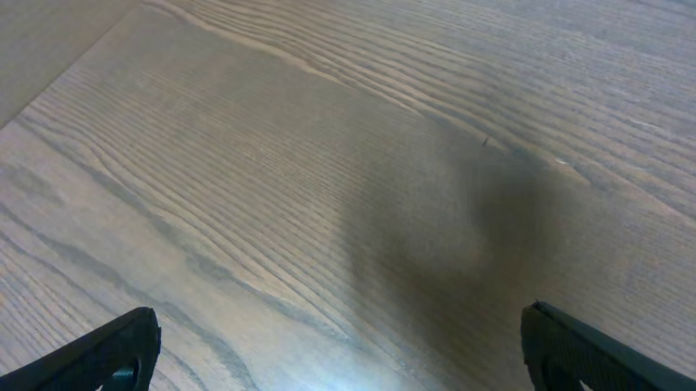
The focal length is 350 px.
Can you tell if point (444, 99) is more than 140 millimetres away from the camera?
yes
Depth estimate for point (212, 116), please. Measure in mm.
Roughly 328 millimetres from the viewpoint.
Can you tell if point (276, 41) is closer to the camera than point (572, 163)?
no
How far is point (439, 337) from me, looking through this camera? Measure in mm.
Looks like 229 millimetres.
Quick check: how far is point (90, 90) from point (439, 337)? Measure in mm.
roughly 410 millimetres
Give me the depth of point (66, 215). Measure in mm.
Close to 307 millimetres.
